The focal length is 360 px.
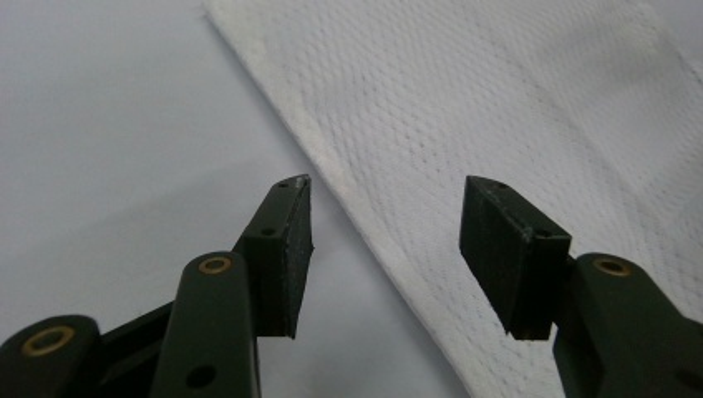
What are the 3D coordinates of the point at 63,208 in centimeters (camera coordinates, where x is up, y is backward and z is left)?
(-0.3, -12.6, 10.1)

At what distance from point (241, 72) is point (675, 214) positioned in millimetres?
239

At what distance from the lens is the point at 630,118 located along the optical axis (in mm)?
215

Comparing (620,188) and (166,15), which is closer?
(166,15)

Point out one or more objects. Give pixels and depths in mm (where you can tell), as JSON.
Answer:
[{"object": "pale table", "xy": [106, 125], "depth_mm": 139}, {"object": "white mesh bag", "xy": [513, 106]}]

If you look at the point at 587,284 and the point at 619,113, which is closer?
the point at 587,284

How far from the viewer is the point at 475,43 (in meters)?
0.202

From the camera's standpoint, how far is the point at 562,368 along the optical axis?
0.230 feet

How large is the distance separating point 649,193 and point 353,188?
0.553ft

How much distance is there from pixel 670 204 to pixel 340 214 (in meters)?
0.188

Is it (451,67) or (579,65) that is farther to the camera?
(579,65)

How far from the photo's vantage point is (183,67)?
6.09 inches

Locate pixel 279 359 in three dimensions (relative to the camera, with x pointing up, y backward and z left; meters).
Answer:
(-0.056, -0.126, 0.025)

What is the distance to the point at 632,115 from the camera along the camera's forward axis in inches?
8.51

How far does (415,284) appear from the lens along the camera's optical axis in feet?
0.480

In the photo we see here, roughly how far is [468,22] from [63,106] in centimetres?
20.2

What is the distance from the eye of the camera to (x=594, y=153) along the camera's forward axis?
0.644 feet

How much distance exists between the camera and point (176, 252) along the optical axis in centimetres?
13.0
